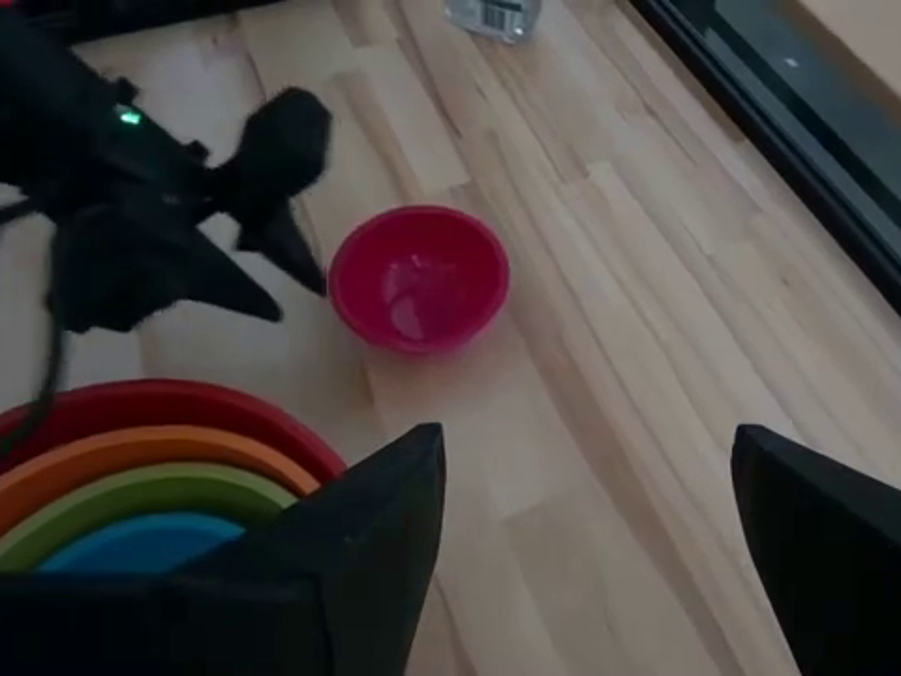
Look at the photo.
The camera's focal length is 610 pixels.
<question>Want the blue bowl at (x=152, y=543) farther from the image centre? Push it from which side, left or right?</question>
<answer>right</answer>
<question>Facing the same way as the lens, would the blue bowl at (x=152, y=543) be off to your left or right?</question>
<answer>left</answer>
